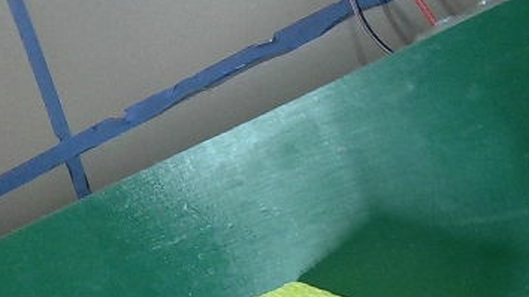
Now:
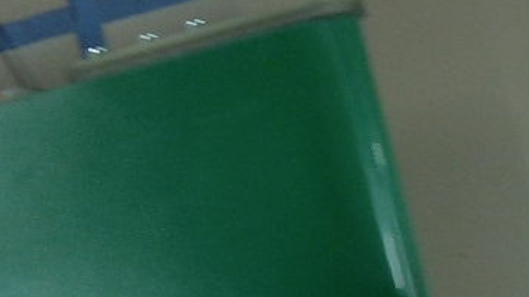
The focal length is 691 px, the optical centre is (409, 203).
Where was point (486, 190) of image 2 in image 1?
out of view
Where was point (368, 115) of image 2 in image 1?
out of view
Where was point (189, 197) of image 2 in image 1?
out of view
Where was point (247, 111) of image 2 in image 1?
out of view
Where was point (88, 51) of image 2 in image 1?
out of view
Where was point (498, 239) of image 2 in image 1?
out of view
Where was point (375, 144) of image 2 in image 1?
out of view
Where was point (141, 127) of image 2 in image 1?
out of view
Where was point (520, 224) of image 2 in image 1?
out of view
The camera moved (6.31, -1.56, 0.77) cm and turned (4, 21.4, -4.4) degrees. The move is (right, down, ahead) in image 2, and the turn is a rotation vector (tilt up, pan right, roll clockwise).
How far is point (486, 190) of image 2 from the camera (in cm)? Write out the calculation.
In image 1: out of view, so can't triangulate
Depth by eye ~ 25.8 cm
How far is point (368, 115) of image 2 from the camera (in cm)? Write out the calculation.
In image 1: out of view, so can't triangulate
Depth by eye ~ 19.1 cm
